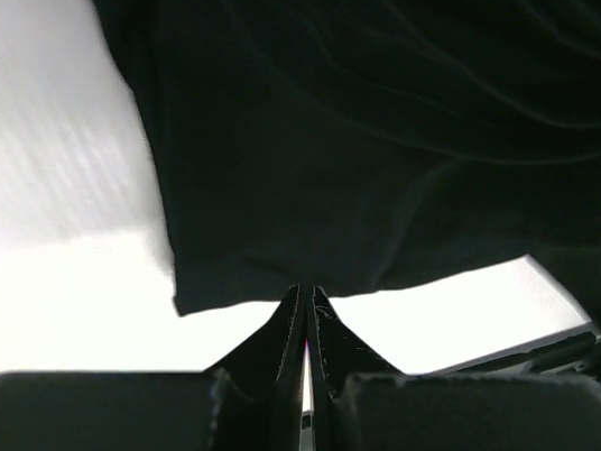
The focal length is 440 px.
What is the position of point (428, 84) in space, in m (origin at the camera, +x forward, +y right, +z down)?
(0.184, 0.053, -0.058)

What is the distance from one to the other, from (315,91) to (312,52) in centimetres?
1.4

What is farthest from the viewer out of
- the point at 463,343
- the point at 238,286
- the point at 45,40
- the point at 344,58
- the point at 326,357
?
the point at 463,343

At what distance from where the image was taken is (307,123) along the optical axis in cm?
17.9

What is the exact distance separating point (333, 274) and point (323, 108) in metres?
0.096

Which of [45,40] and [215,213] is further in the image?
[215,213]

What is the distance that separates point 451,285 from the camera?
0.907ft

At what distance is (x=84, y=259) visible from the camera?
19.8cm

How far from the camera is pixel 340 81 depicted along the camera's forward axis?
172 mm

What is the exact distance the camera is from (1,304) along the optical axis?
7.99 inches

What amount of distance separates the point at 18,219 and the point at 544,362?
0.417m

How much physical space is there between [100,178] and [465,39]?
15.4 cm

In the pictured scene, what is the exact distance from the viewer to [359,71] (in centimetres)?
17.3

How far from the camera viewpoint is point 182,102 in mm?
162

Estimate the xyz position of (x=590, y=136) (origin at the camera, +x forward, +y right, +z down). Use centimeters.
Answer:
(21.3, 14.2, -4.4)

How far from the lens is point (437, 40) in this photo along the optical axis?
0.170 metres

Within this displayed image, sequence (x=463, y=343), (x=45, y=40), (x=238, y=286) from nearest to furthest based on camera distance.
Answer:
(x=45, y=40) < (x=238, y=286) < (x=463, y=343)

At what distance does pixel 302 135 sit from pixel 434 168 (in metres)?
0.069

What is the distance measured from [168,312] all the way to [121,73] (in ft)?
0.423

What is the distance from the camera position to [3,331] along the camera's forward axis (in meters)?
0.215

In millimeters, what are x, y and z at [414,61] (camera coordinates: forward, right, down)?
(174, 44, -64)

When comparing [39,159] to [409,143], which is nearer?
[39,159]
